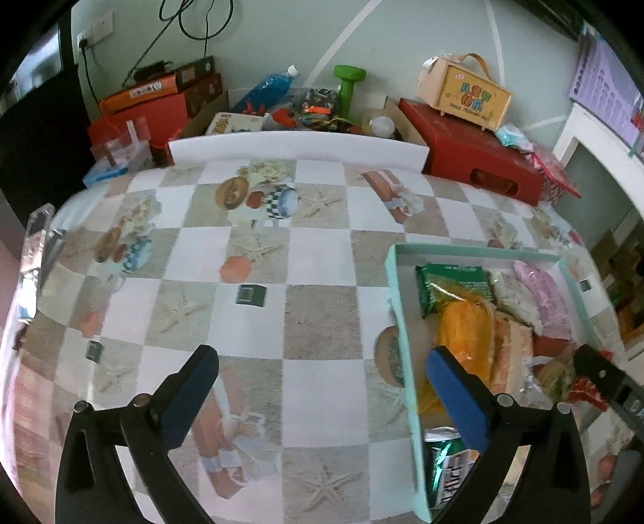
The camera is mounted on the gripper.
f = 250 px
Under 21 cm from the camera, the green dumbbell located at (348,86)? No.
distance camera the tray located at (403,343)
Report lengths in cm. Approximately 17.1 cm.
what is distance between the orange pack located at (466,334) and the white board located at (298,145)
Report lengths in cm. Approximately 31.3 cm.
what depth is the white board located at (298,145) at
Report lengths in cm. Approximately 31.6 cm.
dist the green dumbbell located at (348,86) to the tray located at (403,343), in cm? Approximately 55.1 cm.
